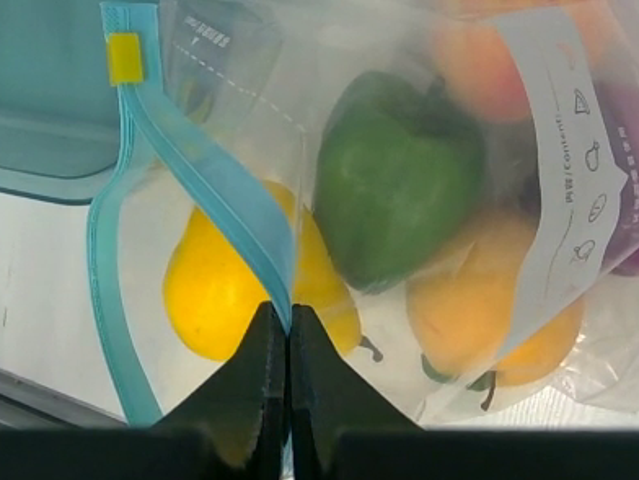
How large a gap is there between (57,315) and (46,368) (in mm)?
43

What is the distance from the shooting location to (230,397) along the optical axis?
91 mm

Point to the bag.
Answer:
(548, 66)

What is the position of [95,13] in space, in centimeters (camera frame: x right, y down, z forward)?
(-13.8, -13.9, 38.4)

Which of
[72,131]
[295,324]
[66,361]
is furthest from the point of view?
[66,361]

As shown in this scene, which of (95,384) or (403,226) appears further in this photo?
(95,384)

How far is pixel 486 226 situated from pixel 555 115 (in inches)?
1.76

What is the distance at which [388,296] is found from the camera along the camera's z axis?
0.236 meters

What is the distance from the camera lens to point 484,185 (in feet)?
0.761

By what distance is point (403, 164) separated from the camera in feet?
0.740

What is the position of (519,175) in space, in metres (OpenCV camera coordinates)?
(0.071, -0.023, 0.230)

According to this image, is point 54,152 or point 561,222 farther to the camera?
point 54,152

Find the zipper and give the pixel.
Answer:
(217, 188)

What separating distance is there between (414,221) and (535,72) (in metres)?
0.064

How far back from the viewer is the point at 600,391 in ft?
1.067

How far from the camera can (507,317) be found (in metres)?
0.236

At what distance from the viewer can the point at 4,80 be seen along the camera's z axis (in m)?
0.416

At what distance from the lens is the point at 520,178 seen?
0.231 meters

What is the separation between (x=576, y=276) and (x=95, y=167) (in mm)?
242
